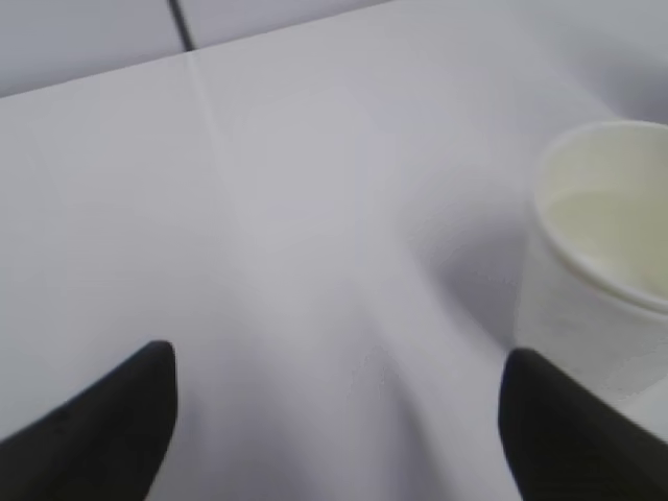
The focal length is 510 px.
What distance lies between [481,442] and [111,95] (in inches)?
12.34

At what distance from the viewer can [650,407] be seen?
18.7 cm

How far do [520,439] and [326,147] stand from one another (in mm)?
218

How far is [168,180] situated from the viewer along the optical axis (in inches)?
11.36

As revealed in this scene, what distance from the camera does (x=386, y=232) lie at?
9.92 inches

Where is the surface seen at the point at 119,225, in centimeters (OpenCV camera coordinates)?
(-11.0, -0.4, 26.6)

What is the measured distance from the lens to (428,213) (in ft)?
0.85

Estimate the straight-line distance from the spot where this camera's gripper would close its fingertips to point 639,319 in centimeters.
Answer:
8.2

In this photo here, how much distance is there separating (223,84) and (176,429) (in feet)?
0.79

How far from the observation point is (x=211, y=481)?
0.18 metres

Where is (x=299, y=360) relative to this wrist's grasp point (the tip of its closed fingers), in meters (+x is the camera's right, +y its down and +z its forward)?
(-0.016, 0.020, 0.087)

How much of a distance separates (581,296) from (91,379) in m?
0.18

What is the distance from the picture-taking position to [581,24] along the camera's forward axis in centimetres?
38.2

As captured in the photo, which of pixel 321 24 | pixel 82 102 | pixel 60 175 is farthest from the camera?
pixel 321 24

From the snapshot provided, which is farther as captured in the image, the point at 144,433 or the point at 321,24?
the point at 321,24

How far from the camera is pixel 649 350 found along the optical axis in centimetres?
14.8

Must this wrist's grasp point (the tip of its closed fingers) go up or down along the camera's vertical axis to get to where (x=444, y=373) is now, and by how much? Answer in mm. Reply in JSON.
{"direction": "down", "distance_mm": 23}

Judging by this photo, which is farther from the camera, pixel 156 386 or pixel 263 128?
pixel 263 128

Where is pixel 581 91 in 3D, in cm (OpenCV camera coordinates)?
(15.5, -8.9, 32.4)

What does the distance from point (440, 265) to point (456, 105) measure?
0.427 feet

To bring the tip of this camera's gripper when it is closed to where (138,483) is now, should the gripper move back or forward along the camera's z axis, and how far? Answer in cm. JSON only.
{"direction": "back", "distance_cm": 2.0}

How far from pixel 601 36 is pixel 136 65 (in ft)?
1.10

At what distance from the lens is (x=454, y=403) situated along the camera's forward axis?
0.19m

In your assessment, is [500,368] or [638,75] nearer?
[500,368]

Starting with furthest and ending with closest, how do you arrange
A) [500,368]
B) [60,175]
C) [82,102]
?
1. [82,102]
2. [60,175]
3. [500,368]

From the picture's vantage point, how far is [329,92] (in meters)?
0.34

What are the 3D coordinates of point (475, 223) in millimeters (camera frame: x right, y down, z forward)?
(69, -5, 252)
